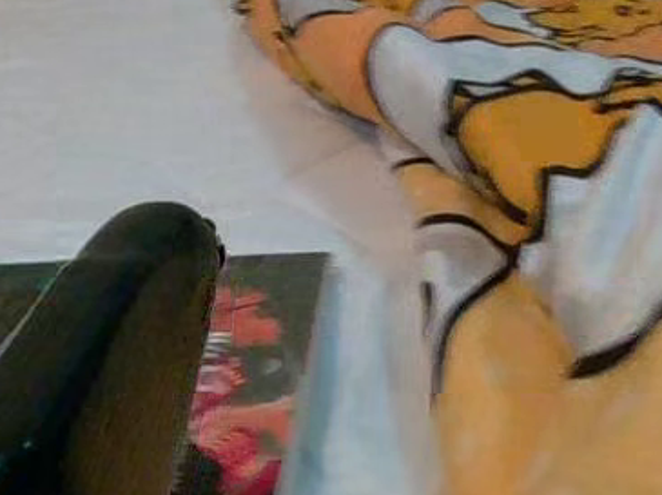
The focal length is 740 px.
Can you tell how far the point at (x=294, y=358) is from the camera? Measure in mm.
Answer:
roughly 291 millimetres
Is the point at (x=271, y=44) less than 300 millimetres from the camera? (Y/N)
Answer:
N
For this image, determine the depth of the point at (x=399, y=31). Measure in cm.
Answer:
roughly 36.3 centimetres
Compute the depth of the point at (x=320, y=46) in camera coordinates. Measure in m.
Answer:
roughly 0.422 metres
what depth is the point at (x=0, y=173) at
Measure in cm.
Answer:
roughly 49.5 centimetres
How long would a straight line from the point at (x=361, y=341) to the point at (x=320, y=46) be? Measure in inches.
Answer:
roughly 7.7 inches
